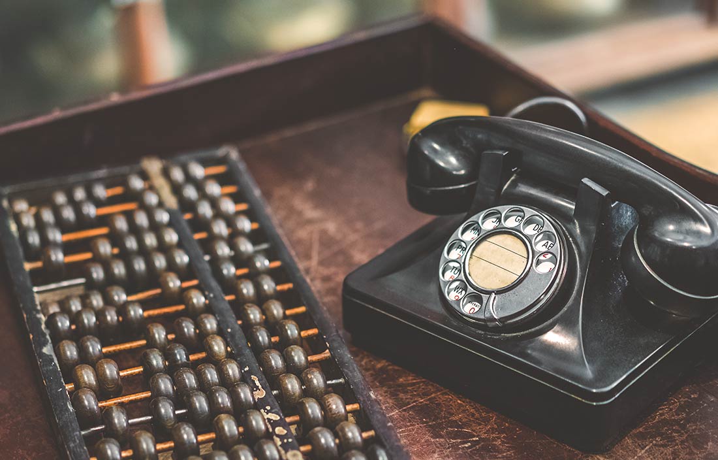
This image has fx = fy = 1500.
From the camera's viewpoint, the closer of the metal rod of abacus located at (x=192, y=358) and the spot at (x=352, y=166) is the metal rod of abacus located at (x=192, y=358).
The spot at (x=469, y=80) sits 1.2 m from the camera.
The camera is separated from the spot at (x=332, y=59) by 1.3 m.
The vector from the metal rod of abacus located at (x=192, y=358) to the spot at (x=332, y=59) has a length of 0.4 m.
Looking through the camera, the spot at (x=277, y=164) is about 1.2 m away.
